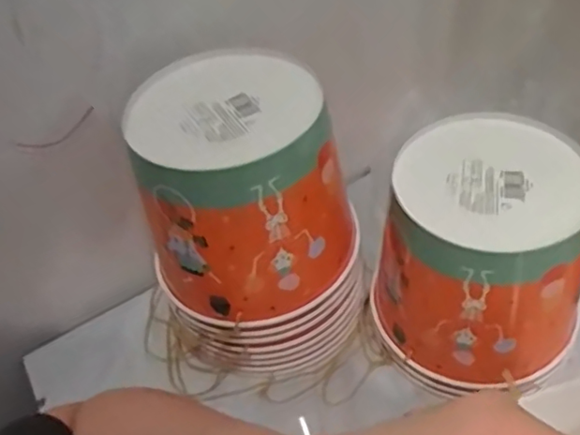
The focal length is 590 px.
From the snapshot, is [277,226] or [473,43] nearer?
[277,226]

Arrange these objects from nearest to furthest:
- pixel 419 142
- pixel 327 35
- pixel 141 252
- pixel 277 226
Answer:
pixel 277 226, pixel 419 142, pixel 327 35, pixel 141 252

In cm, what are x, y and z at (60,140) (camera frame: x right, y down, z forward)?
(-16.9, -5.7, 44.5)

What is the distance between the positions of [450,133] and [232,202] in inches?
6.64

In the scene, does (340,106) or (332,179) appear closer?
(332,179)

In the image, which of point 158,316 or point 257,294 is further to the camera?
point 158,316

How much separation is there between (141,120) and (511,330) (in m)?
0.28

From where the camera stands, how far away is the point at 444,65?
1.886ft

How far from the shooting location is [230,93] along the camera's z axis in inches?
15.91

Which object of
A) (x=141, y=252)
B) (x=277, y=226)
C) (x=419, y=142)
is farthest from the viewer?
(x=141, y=252)

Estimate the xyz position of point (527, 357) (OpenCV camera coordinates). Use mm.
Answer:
(163, 96, 395)

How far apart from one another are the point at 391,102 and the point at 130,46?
0.27 m

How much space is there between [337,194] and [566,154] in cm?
15.3

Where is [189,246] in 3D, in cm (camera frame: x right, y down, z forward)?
(-6.4, 1.8, 38.4)

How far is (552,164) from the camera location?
37.8cm

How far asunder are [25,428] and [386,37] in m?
0.42

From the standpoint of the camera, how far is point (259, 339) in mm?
440

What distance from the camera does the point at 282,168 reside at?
1.150 ft

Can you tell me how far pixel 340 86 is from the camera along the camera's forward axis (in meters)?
0.55

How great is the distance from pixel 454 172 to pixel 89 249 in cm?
32.6

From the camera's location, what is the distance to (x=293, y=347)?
1.538 ft

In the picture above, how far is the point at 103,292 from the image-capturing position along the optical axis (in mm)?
555

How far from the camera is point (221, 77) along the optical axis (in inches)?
16.27
